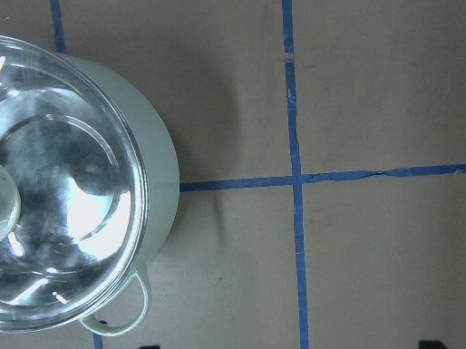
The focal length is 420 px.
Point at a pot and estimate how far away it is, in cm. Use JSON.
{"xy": [71, 173], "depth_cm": 42.6}
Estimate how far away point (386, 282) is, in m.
0.48
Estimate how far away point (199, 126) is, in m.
0.45
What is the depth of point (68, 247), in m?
0.42
